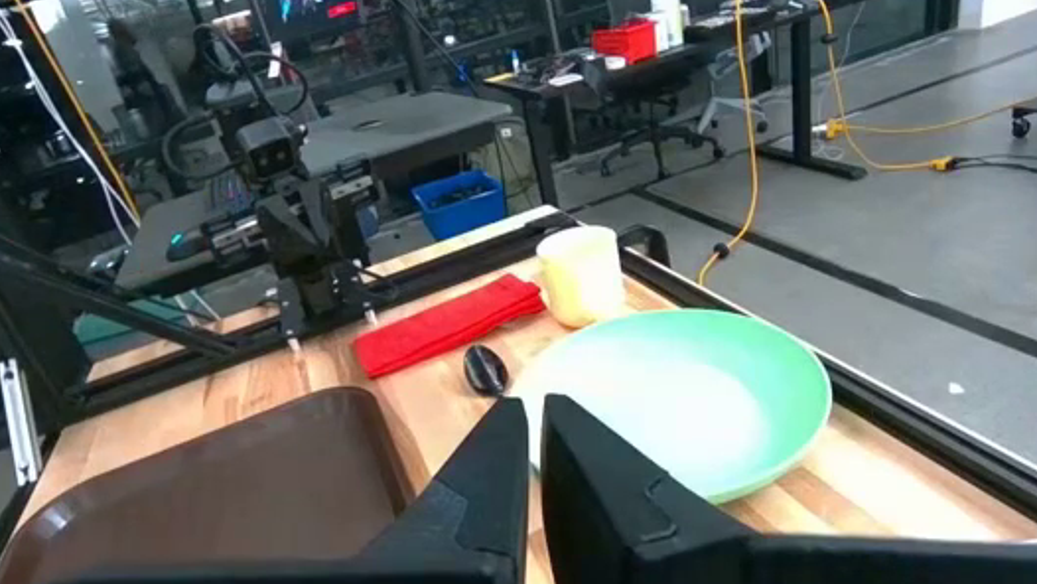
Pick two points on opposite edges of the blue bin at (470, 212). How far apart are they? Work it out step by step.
Actual size ~ 40.9 cm
Edge pixels: (423, 215), (502, 189)
Size in the image = sqrt((502 - 423)**2 + (215 - 189)**2) = 83 px
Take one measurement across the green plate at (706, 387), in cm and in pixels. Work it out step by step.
Actual size ~ 25.3 cm
Edge pixels: (528, 367), (818, 428)
Size in the image = sqrt((818 - 528)**2 + (428 - 367)**2) = 296 px
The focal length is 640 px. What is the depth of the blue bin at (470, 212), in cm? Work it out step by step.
Depth = focal length * actual size / size in the image = 640 * 40.9 / 83 = 315.4 cm
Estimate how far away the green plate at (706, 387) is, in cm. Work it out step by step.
Depth = focal length * actual size / size in the image = 640 * 25.3 / 296 = 54.7 cm
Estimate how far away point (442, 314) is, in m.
0.777
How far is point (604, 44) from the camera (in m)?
2.602
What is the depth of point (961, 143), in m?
2.985
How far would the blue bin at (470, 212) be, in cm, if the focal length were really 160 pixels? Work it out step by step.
Depth = focal length * actual size / size in the image = 160 * 40.9 / 83 = 78.8 cm
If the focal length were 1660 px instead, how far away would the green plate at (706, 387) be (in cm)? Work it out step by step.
Depth = focal length * actual size / size in the image = 1660 * 25.3 / 296 = 141.9 cm
